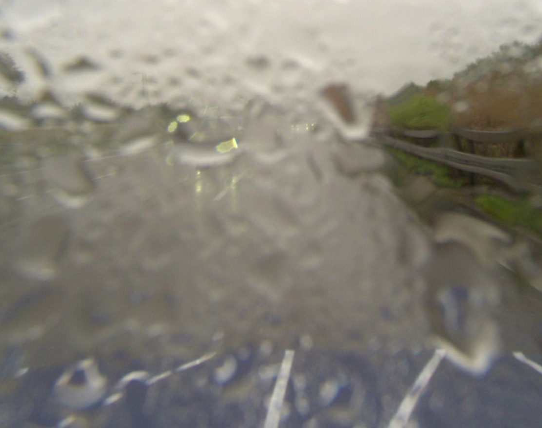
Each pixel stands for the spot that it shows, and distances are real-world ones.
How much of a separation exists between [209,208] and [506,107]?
252 inches

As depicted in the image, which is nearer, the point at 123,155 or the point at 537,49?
the point at 123,155

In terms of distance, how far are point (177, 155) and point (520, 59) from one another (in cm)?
5831

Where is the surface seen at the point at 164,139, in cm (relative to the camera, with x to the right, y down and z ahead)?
(-1085, -789, 4585)

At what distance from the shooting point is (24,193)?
39.1 ft

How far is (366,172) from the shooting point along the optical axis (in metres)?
14.0

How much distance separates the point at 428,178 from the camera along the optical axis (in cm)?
1028

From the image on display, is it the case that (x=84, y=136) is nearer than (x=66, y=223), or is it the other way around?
(x=66, y=223)

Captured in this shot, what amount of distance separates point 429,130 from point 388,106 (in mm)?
10113

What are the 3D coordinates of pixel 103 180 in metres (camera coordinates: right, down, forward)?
(-5.13, -1.17, 14.16)

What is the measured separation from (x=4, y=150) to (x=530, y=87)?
73.4ft

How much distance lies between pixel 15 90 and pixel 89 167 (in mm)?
38810

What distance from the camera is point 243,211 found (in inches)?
325

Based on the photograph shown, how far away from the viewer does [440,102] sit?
466 inches

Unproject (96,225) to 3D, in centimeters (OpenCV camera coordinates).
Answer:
(-292, 12, 784)

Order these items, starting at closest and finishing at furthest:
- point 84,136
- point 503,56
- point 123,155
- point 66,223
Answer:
point 66,223 < point 123,155 < point 84,136 < point 503,56

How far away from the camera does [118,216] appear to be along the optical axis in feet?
27.6

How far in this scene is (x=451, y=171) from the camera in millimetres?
8809

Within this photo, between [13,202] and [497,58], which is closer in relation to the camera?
[13,202]

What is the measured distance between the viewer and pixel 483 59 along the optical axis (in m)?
70.4

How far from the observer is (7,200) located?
11113 mm

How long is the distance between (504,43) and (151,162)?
213 ft

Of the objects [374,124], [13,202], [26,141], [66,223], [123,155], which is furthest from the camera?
[26,141]
